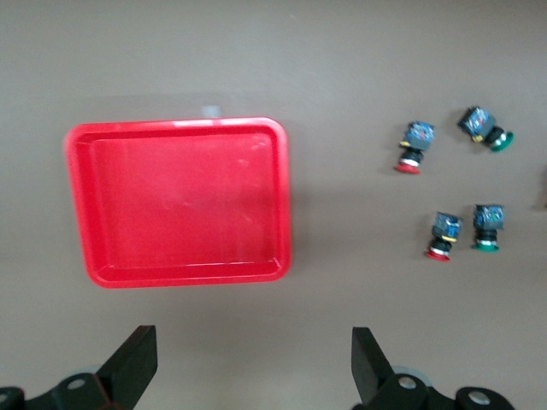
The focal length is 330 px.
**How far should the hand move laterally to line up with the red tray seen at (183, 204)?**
left: 14.2 centimeters

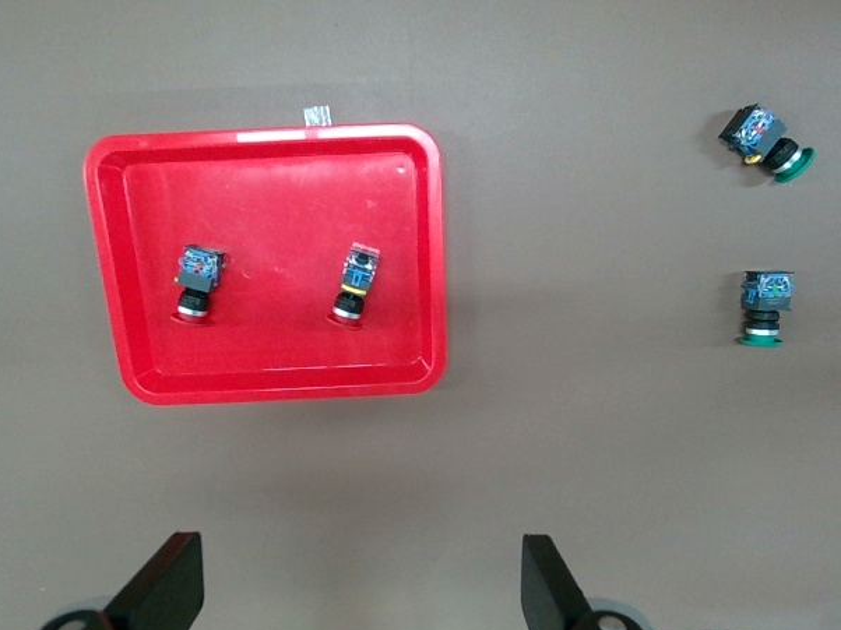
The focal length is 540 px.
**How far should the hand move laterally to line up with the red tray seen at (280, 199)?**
left: 10.7 centimeters

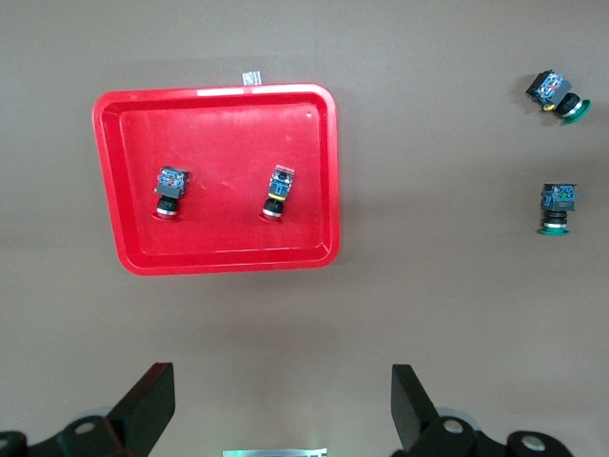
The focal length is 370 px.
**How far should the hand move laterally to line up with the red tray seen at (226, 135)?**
left: 10.7 centimeters

